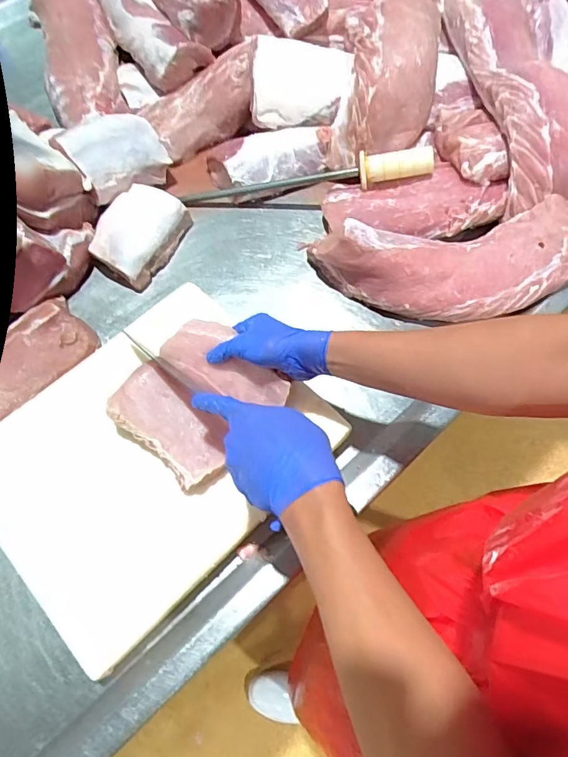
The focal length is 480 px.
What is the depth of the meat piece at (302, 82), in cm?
75.6
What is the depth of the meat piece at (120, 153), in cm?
72.9
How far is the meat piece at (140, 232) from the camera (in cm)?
70.8
